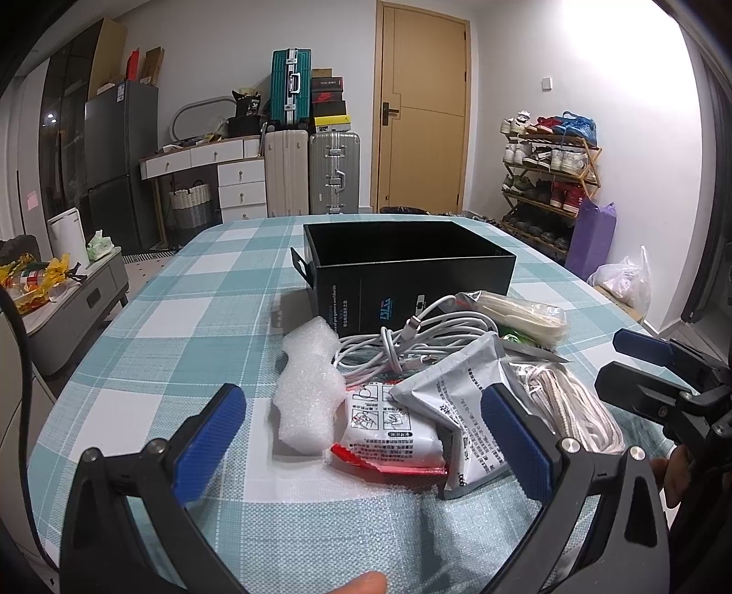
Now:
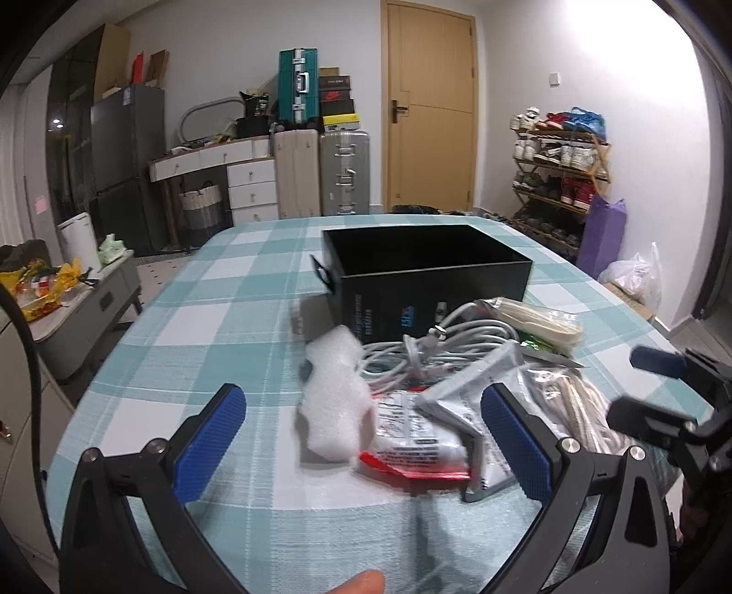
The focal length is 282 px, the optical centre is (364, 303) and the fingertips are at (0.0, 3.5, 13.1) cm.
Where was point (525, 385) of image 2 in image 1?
[506, 378]
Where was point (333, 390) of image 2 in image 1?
[305, 380]
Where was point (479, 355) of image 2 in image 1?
[458, 348]
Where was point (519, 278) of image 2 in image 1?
[503, 273]
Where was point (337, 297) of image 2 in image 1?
[315, 289]
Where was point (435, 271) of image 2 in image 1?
[414, 263]
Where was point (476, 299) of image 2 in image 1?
[456, 292]
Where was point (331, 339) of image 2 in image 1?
[307, 330]
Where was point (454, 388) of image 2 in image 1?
[430, 380]
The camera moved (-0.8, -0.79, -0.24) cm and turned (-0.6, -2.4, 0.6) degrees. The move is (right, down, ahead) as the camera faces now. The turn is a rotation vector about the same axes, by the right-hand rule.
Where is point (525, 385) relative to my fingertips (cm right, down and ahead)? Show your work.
Match in image 1: (506, 378)
Lens distortion: too large to triangulate
Estimated depth ≈ 14.3 cm
Right of the camera ≈ 9.6 cm
Down from the camera ≈ 4.9 cm
From the fingertips = (right, down, depth) - fingertips = (9.6, 4.9, 14.3) - (0.0, 3.5, 13.1) = (9.6, 1.4, 1.2) cm
Between the fingers? no
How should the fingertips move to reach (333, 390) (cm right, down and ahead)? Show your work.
Match in image 1: (305, 380)
Lens distortion: small
With the camera's turn undone = (305, 380) rotated by (0.6, 2.4, -0.6) degrees = (318, 377)
Shift in x = 318 - 333 = -15 px
Pixels from centre = 318 - 364 = -46 px
Depth = (focal length × move right - pixels from centre × move ahead) / shift = (282 × (-0.8) - (-46) × (-0.24)) / (-15) = (-225.6 - 11.04) / (-15) = -236.64 / (-15) = 15.8 cm
Right of the camera ≈ -1.8 cm
Down from the camera ≈ 5.1 cm
From the fingertips = (right, down, depth) - fingertips = (-1.8, 5.1, 15.8) - (0.0, 3.5, 13.1) = (-1.8, 1.6, 2.7) cm
Between the fingers? no
